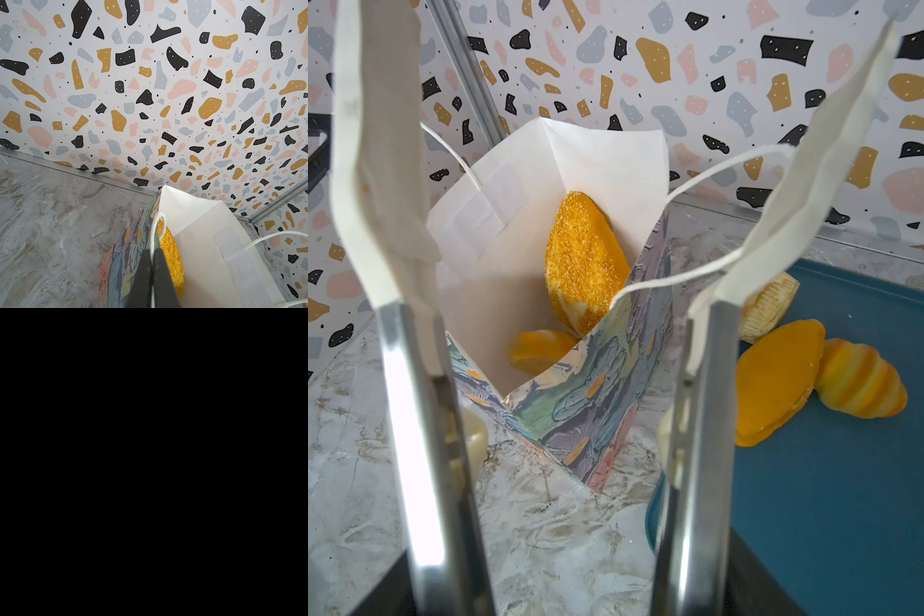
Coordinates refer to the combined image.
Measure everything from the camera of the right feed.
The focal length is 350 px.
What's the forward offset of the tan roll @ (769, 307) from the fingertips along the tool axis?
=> 25.3 centimetres
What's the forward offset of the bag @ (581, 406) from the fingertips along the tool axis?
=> 13.1 centimetres
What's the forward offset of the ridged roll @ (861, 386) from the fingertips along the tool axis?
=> 19.5 centimetres
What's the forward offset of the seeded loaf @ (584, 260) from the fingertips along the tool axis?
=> 24.3 centimetres
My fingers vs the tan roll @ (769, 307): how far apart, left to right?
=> right by 20.3 centimetres
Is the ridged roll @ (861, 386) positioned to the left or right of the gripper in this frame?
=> right
